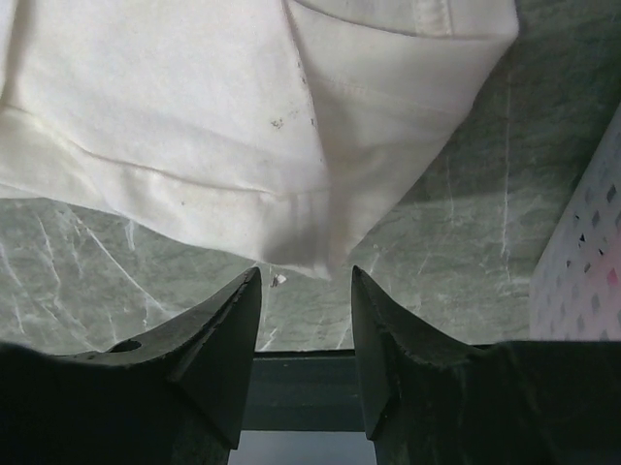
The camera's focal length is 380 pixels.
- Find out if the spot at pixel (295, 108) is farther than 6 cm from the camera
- yep
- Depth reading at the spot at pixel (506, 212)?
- 16.9 cm
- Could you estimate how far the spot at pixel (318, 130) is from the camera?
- 13.5 cm
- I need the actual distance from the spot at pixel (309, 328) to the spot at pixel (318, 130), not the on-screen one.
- 14.5 cm
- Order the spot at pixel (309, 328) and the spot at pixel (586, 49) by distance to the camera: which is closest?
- the spot at pixel (586, 49)
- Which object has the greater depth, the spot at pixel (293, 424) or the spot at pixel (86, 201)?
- the spot at pixel (293, 424)
